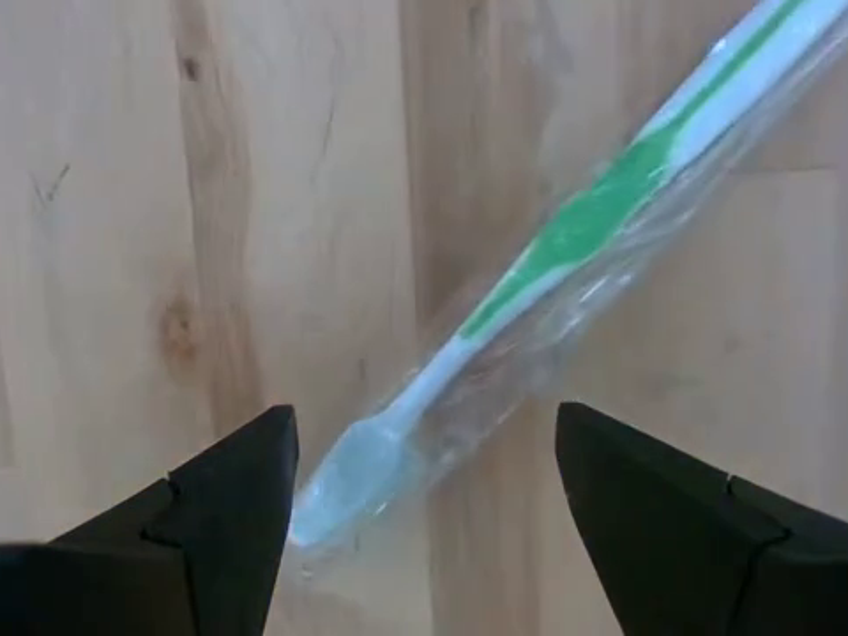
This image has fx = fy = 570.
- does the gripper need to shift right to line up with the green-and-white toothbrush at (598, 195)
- yes
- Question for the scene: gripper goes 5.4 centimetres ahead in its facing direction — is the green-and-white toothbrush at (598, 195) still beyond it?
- no
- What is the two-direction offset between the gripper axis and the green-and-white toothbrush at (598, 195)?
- right 3.7 centimetres and up 4.0 centimetres
